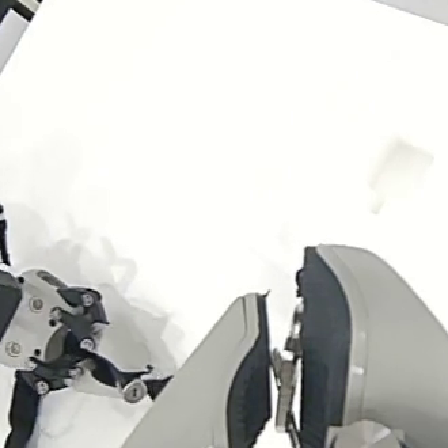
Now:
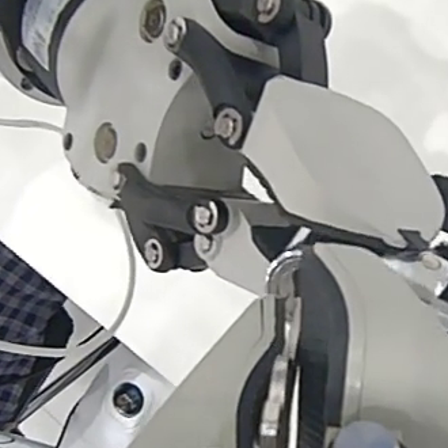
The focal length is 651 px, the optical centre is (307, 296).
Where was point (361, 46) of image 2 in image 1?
[204, 318]
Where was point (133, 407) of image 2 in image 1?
out of view
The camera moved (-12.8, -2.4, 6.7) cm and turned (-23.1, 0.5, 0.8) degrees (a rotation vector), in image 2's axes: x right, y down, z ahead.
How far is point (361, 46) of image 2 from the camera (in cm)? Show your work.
Match in image 1: (204, 318)
Lens distortion: small
Corrected for the turn = (204, 318) rotated by (23.1, -0.5, -0.8) degrees = (189, 45)
Disparity in x = 189 − 361 = -172 px
Pixels from centre = 189 − 307 = -118 px
Depth = (focal length × move right − pixels from centre × move ahead) ÷ disparity = (651 × (-12.8) − (-118) × 6.7) ÷ (-172) = (-8332.8 − (-790.6)) ÷ (-172) = -7542.2 ÷ (-172) = 43.9 cm
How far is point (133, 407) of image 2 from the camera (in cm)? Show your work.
Match in image 1: out of view, so can't triangulate
Estimated depth ≈ 87.4 cm
